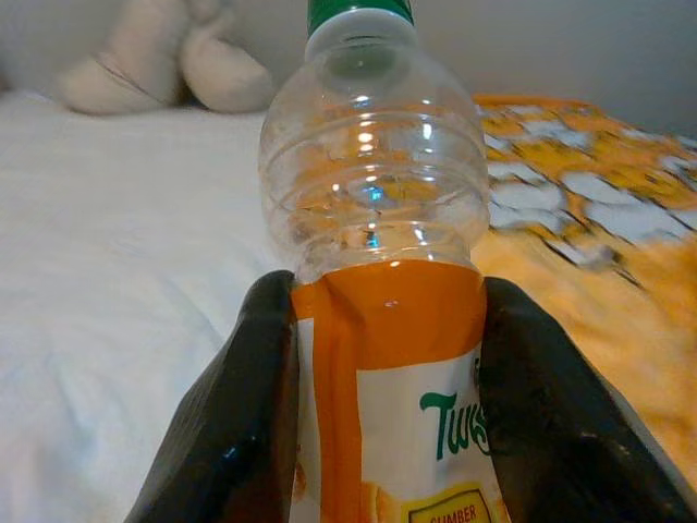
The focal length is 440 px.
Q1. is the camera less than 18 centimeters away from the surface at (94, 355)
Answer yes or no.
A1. No.

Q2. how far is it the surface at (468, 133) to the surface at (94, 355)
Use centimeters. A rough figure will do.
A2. ~31 centimeters

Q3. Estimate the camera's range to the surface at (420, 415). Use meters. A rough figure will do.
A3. The depth is 0.08 meters.

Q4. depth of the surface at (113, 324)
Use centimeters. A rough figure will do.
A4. I'd say 35 centimeters.

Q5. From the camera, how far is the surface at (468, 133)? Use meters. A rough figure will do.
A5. About 0.10 meters.

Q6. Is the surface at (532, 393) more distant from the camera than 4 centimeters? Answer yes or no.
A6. Yes.

